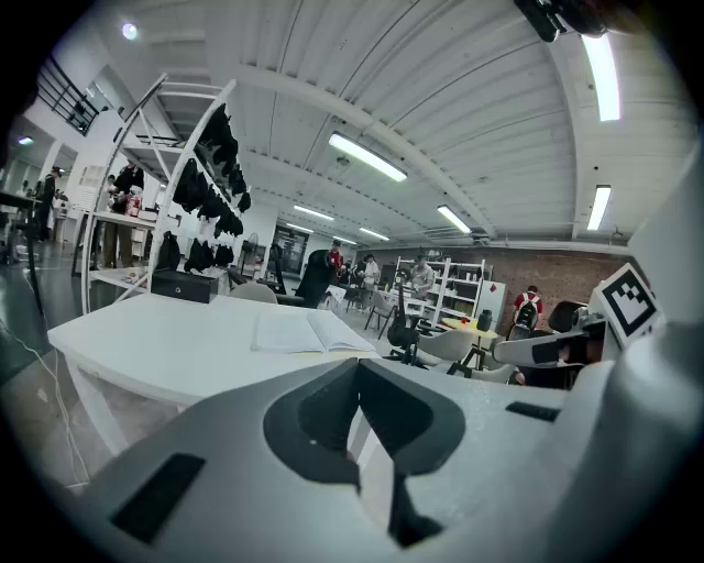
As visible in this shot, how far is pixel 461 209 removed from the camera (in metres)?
3.053

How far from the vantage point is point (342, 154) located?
7.812ft

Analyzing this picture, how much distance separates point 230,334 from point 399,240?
216.17 inches

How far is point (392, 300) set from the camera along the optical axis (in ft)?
9.151

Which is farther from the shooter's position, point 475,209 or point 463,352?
point 475,209

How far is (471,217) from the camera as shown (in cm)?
318.8

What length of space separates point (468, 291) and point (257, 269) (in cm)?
612.5

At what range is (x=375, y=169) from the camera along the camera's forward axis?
263.6 centimetres

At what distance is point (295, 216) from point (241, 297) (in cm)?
450.1

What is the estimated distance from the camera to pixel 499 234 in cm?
344.7

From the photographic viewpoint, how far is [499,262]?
11.038ft

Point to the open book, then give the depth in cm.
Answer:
(305, 332), 48.1 cm

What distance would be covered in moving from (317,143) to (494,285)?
4.467 meters

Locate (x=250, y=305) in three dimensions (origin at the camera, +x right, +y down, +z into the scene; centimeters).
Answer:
(-43.1, 11.5, 61.2)

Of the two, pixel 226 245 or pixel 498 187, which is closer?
pixel 226 245

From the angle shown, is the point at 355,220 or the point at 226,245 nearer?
the point at 226,245

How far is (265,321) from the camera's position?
49.3 centimetres

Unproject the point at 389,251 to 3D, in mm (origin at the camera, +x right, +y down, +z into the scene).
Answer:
(1279, -953, 5952)
